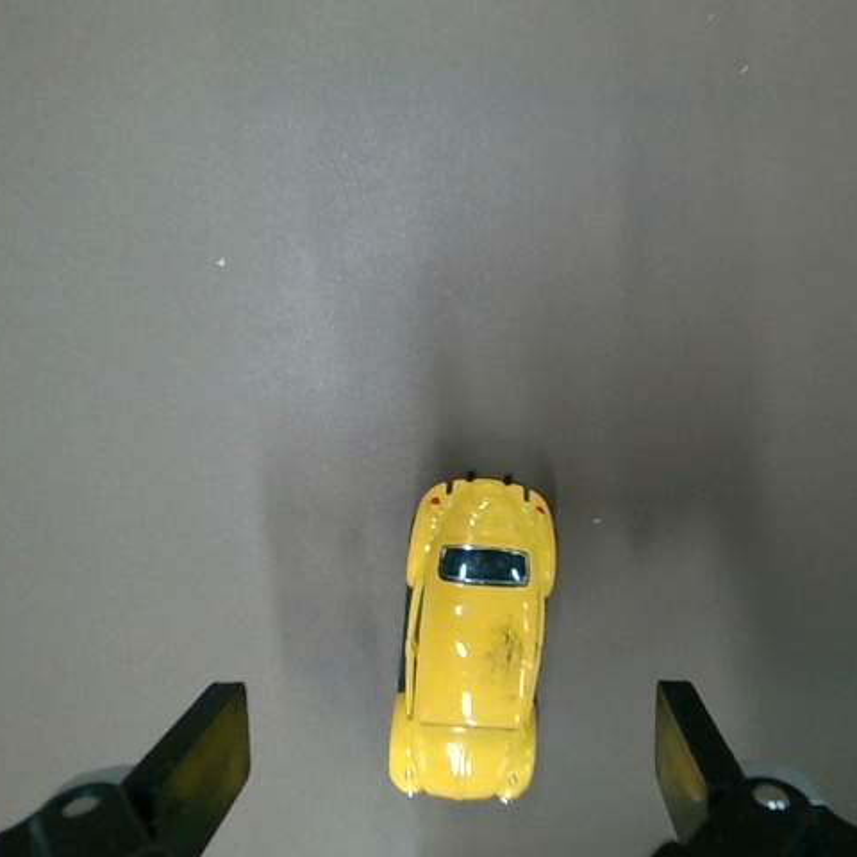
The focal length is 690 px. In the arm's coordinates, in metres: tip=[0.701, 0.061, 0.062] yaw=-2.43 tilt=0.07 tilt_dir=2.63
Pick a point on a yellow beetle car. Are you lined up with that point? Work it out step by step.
Yellow beetle car: at (481, 552)
Going straight down, the gripper lands at: (457, 641)
Offset right in the picture ≈ 0.007 m
Offset up in the picture ≈ 0.023 m
Picture right, in the arm's axes = (cos(yaw), sin(yaw)) = (cos(-2.43), sin(-2.43)) = (-0.757, -0.653)
Picture up, in the arm's axes = (-sin(yaw), cos(yaw)) = (0.653, -0.757)
Move = offset right * picture right + offset up * picture up = 0.007 * (-0.757, -0.653) + 0.023 * (0.653, -0.757) = (0.010, -0.022) m
Target = tip + move = (0.701, 0.061) + (0.010, -0.022) = (0.711, 0.039) m
Distance to move = sqrt(0.010^2 + (-0.022)^2) = 0.024 m
Lined up (within 0.02 m)? 0.024 >= 0.02, so no
